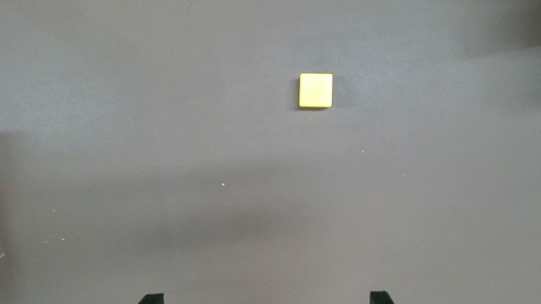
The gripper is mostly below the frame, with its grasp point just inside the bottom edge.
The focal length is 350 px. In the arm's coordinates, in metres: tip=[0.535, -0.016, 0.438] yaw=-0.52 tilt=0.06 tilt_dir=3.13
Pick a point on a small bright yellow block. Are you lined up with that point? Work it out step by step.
Small bright yellow block: pixel (316, 94)
Where the gripper would land: (295, 169)
Error right in the picture ≈ 0.035 m
Error up in the picture ≈ 0.122 m
Picture right, in the arm's axes = (cos(yaw), sin(yaw)) = (cos(-0.52), sin(-0.52)) = (0.868, -0.497)
Picture up, in the arm's axes = (-sin(yaw), cos(yaw)) = (0.497, 0.868)
Move = error right × picture right + error up × picture up = 0.035 × (0.868, -0.497) + 0.122 × (0.497, 0.868) = (0.091, 0.089) m
New position = tip + move = (0.535, -0.016) + (0.091, 0.089) = (0.626, 0.073) m
Length of the move = √(0.091² + 0.089²) = 0.127 m
Lined up (within 0.02 m)? 0.127 ≥ 0.02, so no
